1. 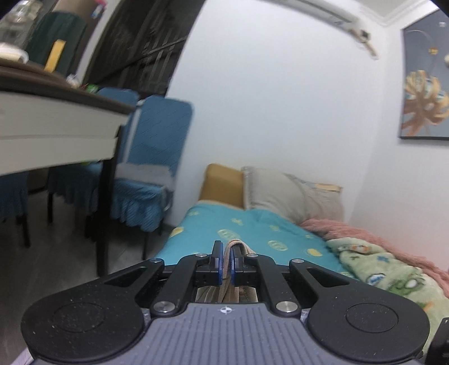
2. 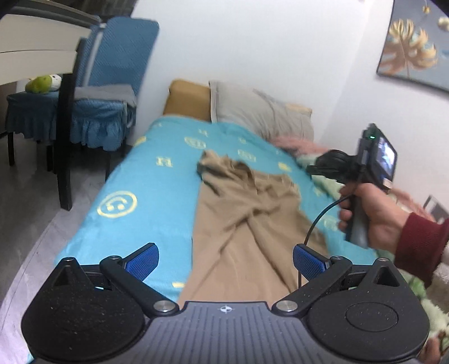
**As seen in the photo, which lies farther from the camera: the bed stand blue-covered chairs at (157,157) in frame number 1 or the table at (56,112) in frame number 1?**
The bed stand blue-covered chairs

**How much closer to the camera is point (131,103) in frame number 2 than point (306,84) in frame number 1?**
1.1 feet

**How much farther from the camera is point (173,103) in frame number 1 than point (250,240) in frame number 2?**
2.9 feet

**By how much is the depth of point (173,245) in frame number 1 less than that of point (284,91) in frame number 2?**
1.9 feet

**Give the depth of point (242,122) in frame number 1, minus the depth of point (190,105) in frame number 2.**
0.8 feet

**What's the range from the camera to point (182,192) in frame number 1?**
4.5 feet

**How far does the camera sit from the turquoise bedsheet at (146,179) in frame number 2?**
1.4 feet

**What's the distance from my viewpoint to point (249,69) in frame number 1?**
3.9 feet

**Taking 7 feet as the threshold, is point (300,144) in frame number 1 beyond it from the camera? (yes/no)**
No

